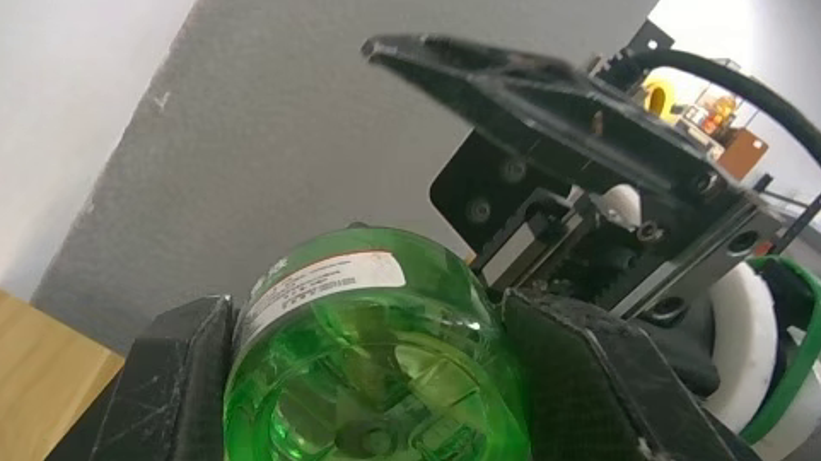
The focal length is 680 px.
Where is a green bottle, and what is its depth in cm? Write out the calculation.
Position in the image: (376, 415)
Opposite edges: (226, 390), (521, 390)
Size in the image = 521 - 226 = 295 px
Physical size ≈ 4.0 cm
Depth = focal length · physical size / size in the image = 680 · 4.0 / 295 = 9.2 cm
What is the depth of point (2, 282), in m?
0.527
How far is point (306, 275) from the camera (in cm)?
9.9
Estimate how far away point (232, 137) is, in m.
0.632
